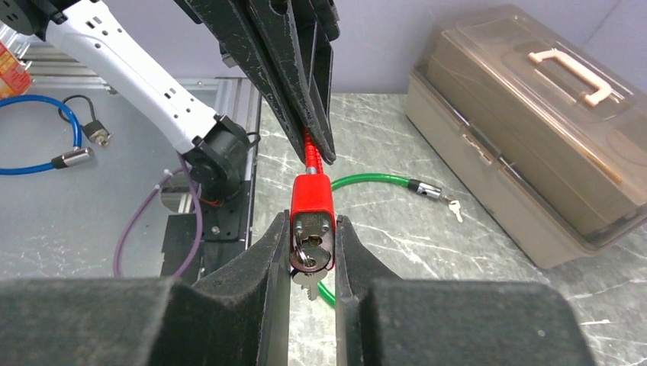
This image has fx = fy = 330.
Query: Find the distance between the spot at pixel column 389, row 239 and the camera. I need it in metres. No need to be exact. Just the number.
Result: 0.55
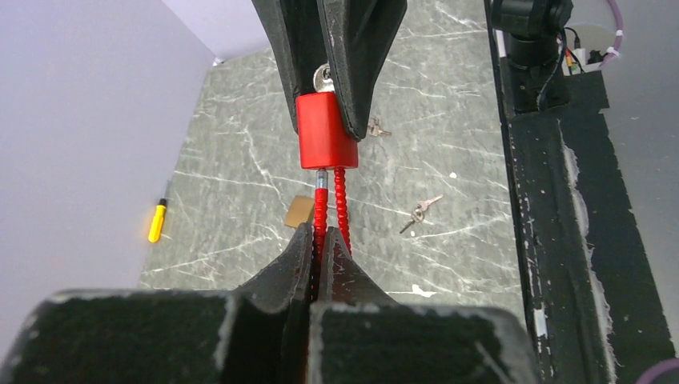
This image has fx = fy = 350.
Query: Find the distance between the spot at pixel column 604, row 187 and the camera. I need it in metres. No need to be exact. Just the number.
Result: 0.42
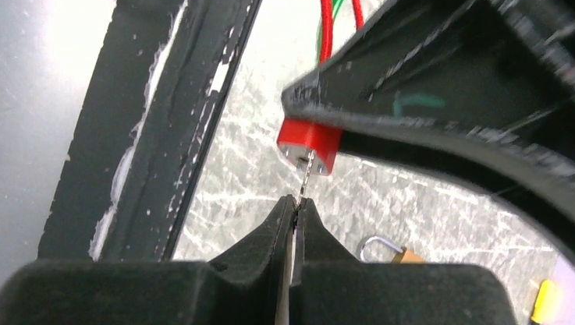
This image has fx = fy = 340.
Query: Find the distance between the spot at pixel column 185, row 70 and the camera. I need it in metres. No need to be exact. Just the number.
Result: 0.36
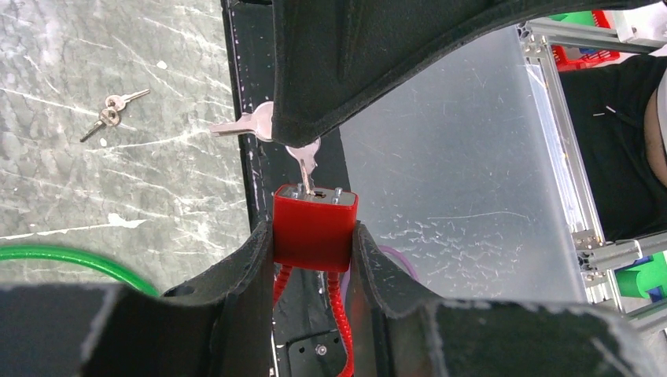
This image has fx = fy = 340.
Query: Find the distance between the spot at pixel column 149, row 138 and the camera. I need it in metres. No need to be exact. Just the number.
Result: 0.36
